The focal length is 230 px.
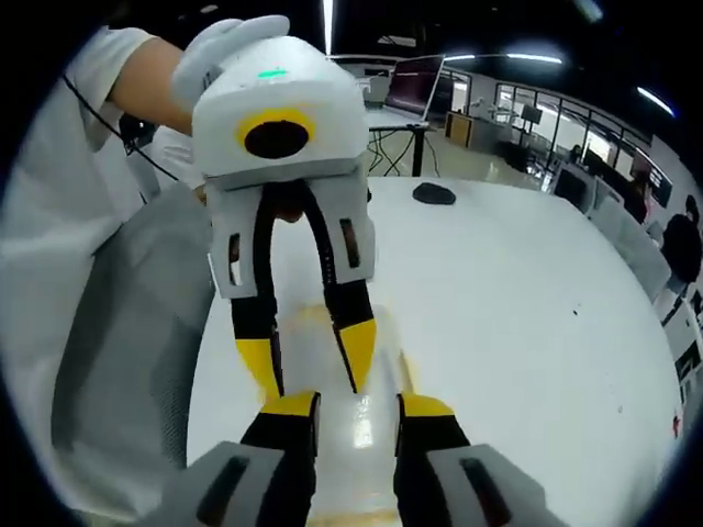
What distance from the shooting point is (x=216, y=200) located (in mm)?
109

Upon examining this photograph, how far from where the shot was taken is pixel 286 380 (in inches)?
8.93

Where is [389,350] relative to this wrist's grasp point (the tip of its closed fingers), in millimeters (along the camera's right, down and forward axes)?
(30, 25, 124)

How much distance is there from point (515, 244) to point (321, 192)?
17.61 inches

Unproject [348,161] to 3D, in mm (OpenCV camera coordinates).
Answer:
(-2, -57, 102)

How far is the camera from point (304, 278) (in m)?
0.330

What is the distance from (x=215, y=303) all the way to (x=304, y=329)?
0.149 m

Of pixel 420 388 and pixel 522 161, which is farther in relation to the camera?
pixel 522 161

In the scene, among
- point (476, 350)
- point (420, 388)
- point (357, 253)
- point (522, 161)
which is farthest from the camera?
point (522, 161)

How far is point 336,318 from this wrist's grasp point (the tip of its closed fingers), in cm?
3.9

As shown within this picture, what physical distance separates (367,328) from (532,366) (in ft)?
0.837

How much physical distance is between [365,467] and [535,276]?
40.7 cm

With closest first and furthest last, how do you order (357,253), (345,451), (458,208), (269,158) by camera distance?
(269,158), (357,253), (345,451), (458,208)

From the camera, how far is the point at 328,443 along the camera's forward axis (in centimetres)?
18.1

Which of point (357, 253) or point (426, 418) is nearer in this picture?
point (426, 418)

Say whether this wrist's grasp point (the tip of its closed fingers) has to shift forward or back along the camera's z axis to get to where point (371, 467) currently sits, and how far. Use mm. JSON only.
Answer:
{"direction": "forward", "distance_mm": 36}

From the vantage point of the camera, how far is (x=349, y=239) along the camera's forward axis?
127 mm

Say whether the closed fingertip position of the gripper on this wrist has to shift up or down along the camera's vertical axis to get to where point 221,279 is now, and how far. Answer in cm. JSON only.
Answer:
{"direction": "up", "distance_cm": 5.6}

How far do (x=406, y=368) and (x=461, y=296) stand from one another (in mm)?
137

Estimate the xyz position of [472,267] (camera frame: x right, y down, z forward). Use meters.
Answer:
(0.197, -0.021, 0.344)

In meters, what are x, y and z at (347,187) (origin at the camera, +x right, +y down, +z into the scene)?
(-0.003, -0.051, 0.120)

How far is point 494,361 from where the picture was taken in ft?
0.759

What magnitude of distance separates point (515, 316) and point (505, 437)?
0.174m

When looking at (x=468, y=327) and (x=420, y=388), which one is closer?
(x=420, y=388)

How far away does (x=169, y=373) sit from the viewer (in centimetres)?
21.1

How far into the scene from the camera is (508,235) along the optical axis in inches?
16.14

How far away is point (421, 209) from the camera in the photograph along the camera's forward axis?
46.5cm
